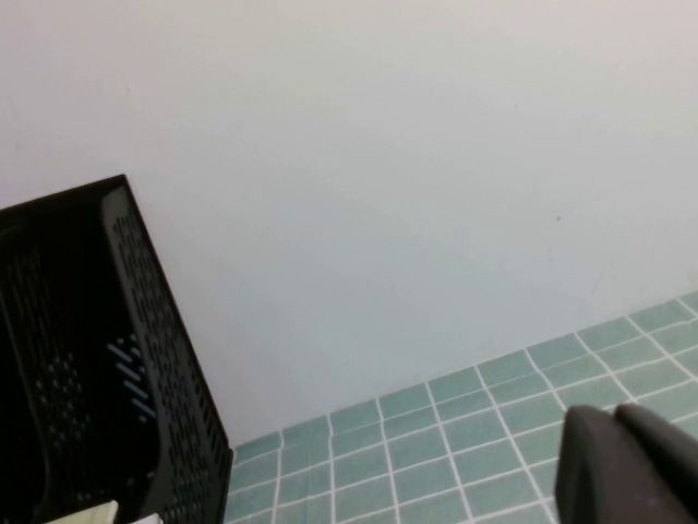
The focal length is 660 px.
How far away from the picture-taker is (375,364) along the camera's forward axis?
1.657 feet

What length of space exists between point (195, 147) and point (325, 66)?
0.324 feet

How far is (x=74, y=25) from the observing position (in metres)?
0.399

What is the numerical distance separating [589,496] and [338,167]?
36.7 cm

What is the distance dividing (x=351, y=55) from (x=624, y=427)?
1.159ft

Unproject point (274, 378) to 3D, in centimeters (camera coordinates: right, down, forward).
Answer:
(-5.0, 8.3, 50.1)

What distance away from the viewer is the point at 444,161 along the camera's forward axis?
446 millimetres

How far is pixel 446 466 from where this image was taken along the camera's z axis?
1.395 feet

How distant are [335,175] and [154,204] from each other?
12.3cm

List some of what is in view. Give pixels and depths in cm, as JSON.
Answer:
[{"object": "holder", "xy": [99, 361], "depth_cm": 46.2}]

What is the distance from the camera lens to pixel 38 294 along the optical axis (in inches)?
17.33

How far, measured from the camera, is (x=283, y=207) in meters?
0.449

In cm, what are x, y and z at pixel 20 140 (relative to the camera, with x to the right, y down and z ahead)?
(-20.6, -8.3, 42.8)

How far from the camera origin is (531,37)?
1.382 feet

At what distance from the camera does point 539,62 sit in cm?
42.8
